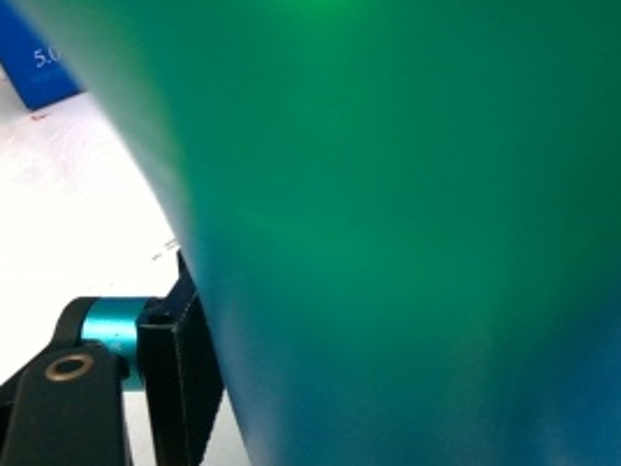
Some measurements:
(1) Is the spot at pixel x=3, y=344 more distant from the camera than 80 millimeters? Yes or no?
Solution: yes
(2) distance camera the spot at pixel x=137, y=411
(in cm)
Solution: 16.6 centimeters
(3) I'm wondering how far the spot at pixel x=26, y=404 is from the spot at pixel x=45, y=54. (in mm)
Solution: 337 millimeters
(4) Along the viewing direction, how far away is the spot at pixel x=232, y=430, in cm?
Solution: 15.5 centimeters
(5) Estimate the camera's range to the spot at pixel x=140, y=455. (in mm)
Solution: 150 millimeters
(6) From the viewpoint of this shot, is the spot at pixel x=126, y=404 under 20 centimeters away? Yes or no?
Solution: yes
